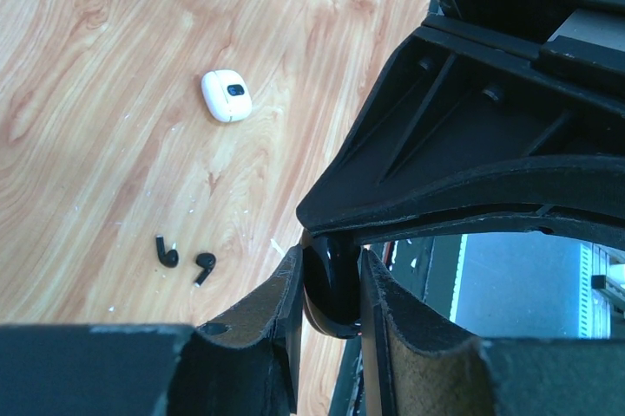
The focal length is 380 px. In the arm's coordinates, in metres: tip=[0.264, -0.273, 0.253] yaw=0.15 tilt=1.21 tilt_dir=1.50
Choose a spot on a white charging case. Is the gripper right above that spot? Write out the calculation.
White charging case: at (226, 97)
Spot straight below the gripper: (333, 255)
Error right in the picture ≈ -0.001 m
Error up in the picture ≈ 0.184 m
Picture right, in the arm's axes = (cos(yaw), sin(yaw)) = (cos(0.15), sin(0.15)) = (0.989, 0.149)
Picture up, in the arm's axes = (-sin(yaw), cos(yaw)) = (-0.149, 0.989)
Move = error right × picture right + error up × picture up = -0.001 × (0.989, 0.149) + 0.184 × (-0.149, 0.989) = (-0.028, 0.182) m
New position = tip + move = (0.264, -0.273) + (-0.028, 0.182) = (0.236, -0.091) m
Length of the move = √((-0.028)² + 0.182²) = 0.184 m
Lined up (within 0.02 m)? 0.184 ≥ 0.02, so no
